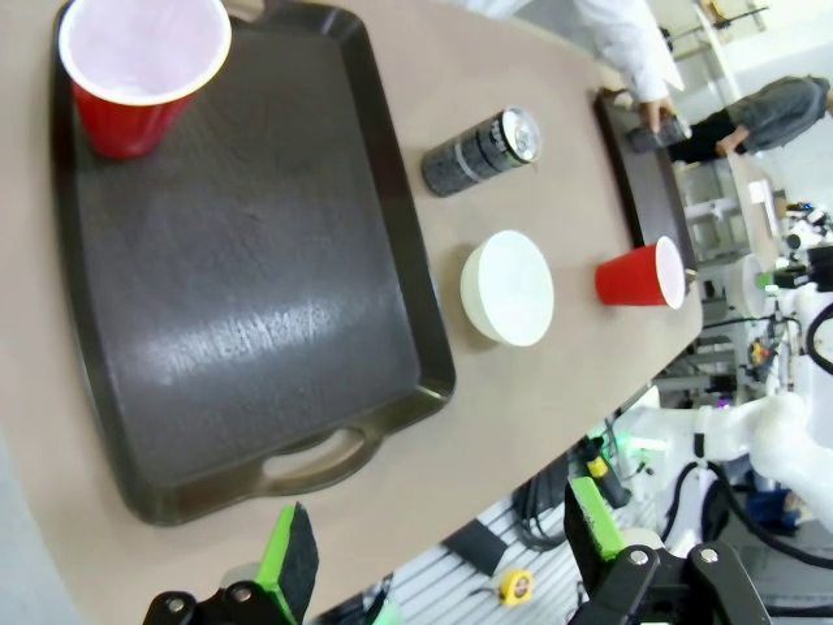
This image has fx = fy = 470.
1. The dark can at (478,151) and the red cup at (136,65): which is further from the camera?
The dark can
2. Before the grasp: does the dark can at (478,151) fit within a 6 cm grip aperture?
Yep
